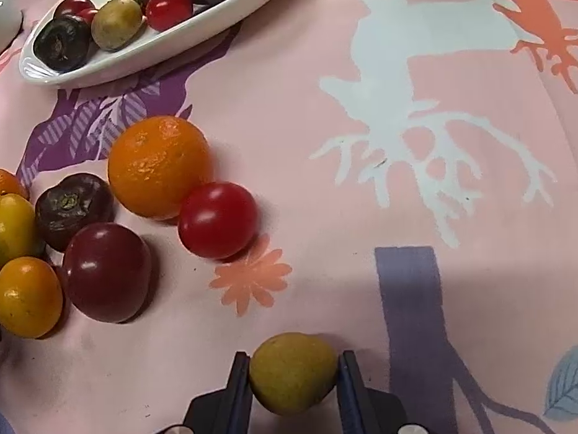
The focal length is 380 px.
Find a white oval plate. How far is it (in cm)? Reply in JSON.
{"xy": [191, 42], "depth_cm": 19.0}
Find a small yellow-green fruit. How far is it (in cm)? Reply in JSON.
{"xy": [293, 370], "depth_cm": 10.4}
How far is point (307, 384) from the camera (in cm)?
10.5
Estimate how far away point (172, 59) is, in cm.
21.4
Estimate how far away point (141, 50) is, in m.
0.174
